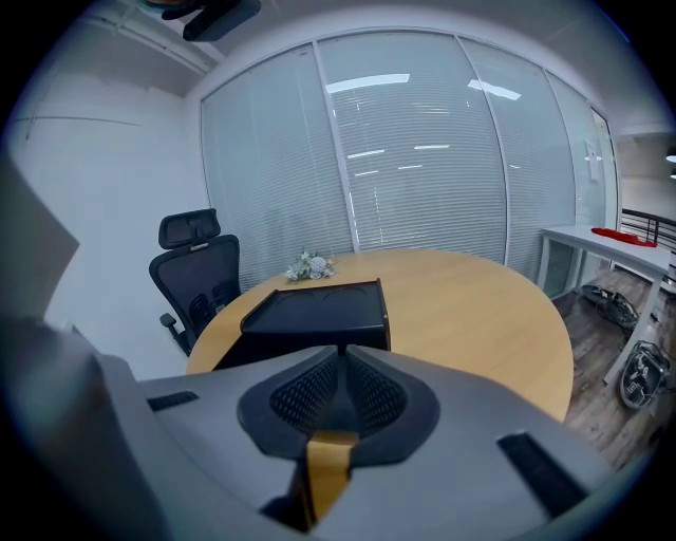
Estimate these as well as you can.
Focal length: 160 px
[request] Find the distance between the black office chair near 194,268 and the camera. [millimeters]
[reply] 616
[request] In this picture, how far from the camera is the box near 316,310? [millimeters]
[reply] 257
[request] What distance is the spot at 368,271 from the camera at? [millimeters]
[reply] 591
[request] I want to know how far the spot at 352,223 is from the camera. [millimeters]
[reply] 923
